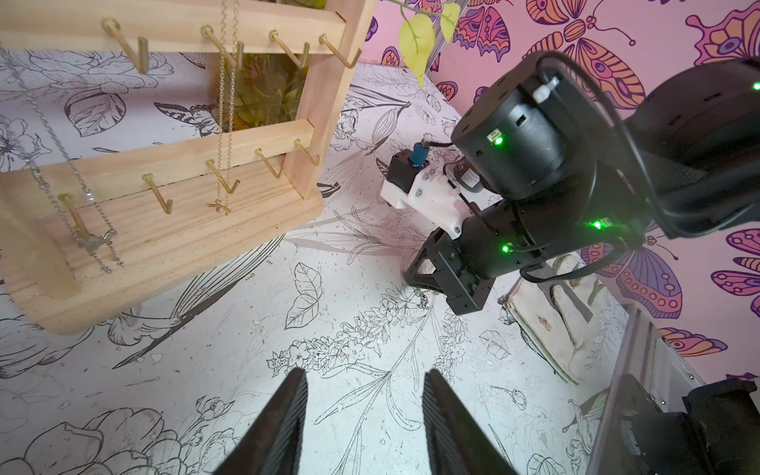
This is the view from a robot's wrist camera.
Determine if the end effector, advanced 17cm along its pointing direction, would still be short of the hook at column 138, row 58.
=> No
The hook at column 138, row 58: how far above or below the gripper axis, as the wrist camera sees it (cm)?
=> 10.0cm up
Exercise: find the lateral displacement from the fingertips to the hook at column 138, row 58. Use cm.
=> 10.5cm left
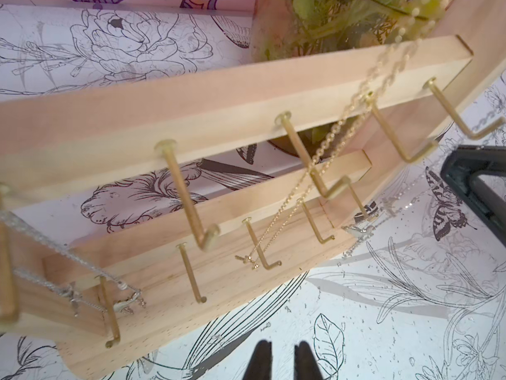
The hook at column 192, row 214: how far above or below the gripper axis, as the wrist camera sees it (cm)?
=> 5.0cm up
Exercise: find the lateral displacement from the fingertips to the hook at column 192, row 214. Use cm.
=> 2.5cm left
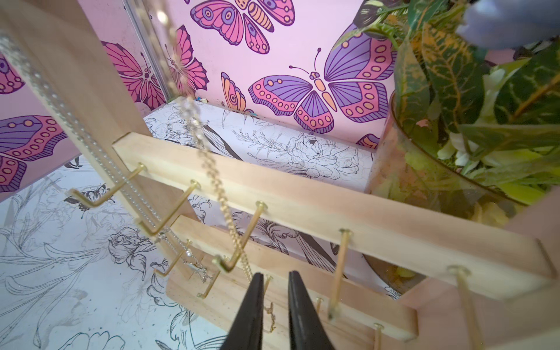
The hook at column 343, row 252: how far above or below the gripper axis, as the wrist camera sees it (cm)?
=> 2.7cm up
Exercise: find the lateral displacement from the fingertips to the light wooden ladder-like stand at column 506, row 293. Use cm.
=> 7.9cm right
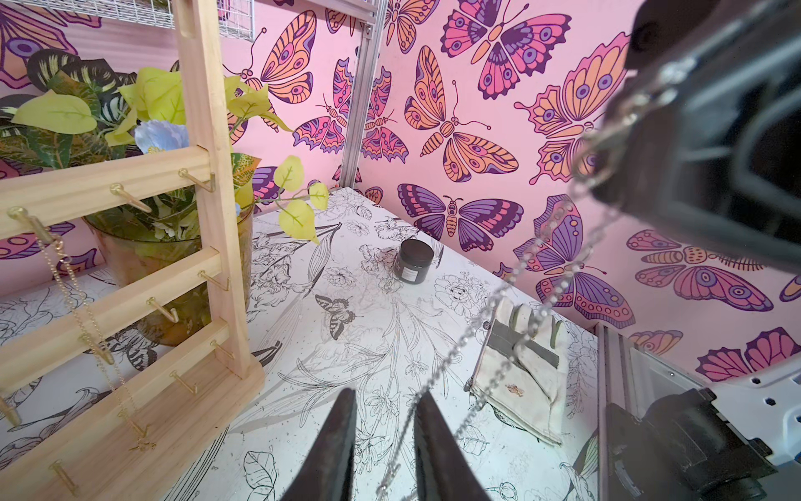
The jewelry display stand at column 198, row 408: how far above or below the gripper axis, as the wrist camera sees it (cm)?
=> 20.0cm down
Exercise: find the lateral displacement from the fingertips to the hook at column 115, row 188. Use cm.
=> 16.1cm left
